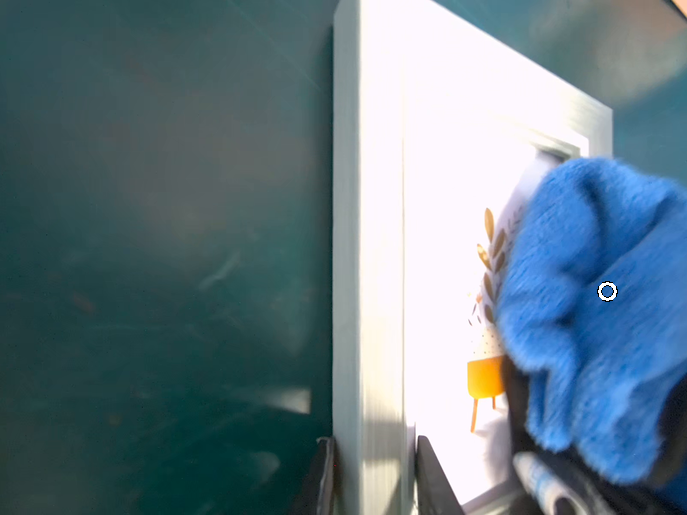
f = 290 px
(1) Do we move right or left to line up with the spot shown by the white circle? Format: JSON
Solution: {"result": "right"}
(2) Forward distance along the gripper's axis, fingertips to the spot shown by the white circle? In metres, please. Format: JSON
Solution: {"result_m": 0.017}
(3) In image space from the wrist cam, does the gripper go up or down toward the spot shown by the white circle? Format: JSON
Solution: {"result": "up"}
